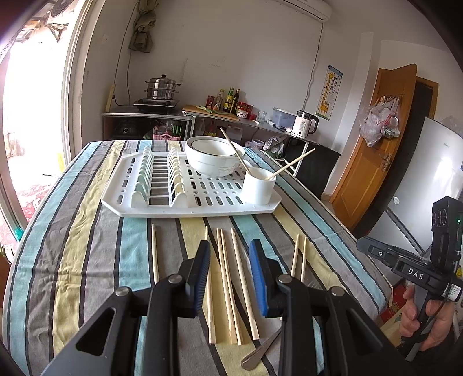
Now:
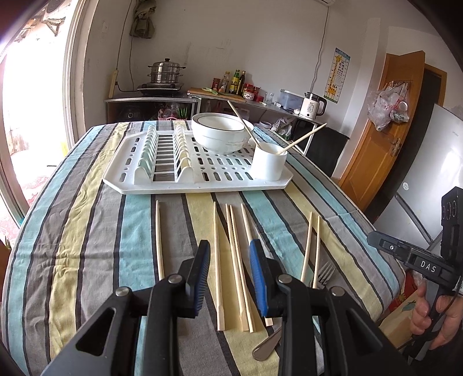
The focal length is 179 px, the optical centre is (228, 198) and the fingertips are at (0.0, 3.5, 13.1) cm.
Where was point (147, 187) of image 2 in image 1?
[143, 211]
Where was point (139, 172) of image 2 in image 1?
[135, 197]
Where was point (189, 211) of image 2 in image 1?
[182, 235]
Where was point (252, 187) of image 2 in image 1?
[242, 212]
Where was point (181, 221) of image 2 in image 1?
[175, 244]
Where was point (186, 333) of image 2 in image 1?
[181, 345]
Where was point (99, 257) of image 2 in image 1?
[100, 276]
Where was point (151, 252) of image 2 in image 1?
[148, 273]
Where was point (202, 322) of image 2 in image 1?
[195, 336]
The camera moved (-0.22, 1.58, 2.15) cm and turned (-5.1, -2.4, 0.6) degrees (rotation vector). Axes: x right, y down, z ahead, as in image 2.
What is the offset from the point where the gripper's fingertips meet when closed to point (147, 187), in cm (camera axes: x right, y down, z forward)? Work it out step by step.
In image 1: (143, 211)
Lens distortion: small
Corrected for the turn = (143, 211) rotated by (5.1, 2.4, -0.6) degrees = (152, 196)
Parallax in y = 196 - 187 = 9 px, too small to triangulate
Depth by eye ≈ 26.9 cm
Right of the camera ≈ -13.2 cm
Down from the camera ≈ -1.8 cm
From the fingertips = (right, down, depth) - fingertips = (-13.2, -1.8, 26.9) - (0.0, 3.5, 13.1) = (-13.2, -5.3, 13.8) cm
If I closed now, would that point be between the fingertips? no
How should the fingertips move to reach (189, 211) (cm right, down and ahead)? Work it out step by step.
In image 1: (182, 235)
Lens distortion: small
Corrected for the turn = (182, 235) rotated by (5.1, 2.4, -0.6) degrees = (191, 219)
Parallax in y = 219 - 211 = 8 px, too small to triangulate
Depth by eye ≈ 26.4 cm
Right of the camera ≈ -6.0 cm
Down from the camera ≈ 1.9 cm
From the fingertips = (right, down, depth) - fingertips = (-6.0, 1.9, 26.4) - (0.0, 3.5, 13.1) = (-6.0, -1.6, 13.3) cm
If I closed now, would that point be between the fingertips? no
